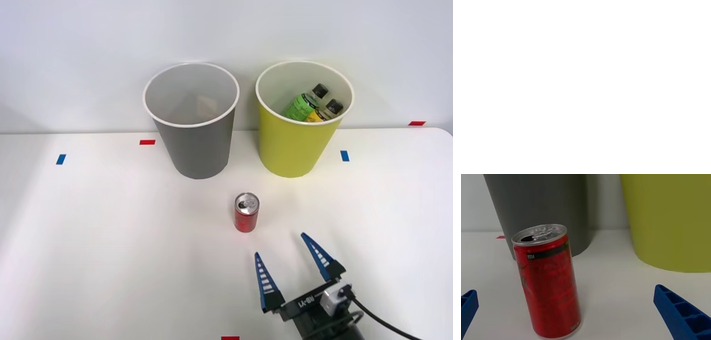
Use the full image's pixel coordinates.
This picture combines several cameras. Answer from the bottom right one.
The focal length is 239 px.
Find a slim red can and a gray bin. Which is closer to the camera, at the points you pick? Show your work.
Slim red can: at (549, 280), depth ≈ 20.9 cm
Gray bin: at (533, 179), depth ≈ 35.3 cm
Depths: 20.9 < 35.3
Closer to the camera: slim red can
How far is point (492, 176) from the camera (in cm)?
37.1
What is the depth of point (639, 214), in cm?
32.8
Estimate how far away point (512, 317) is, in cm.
27.8
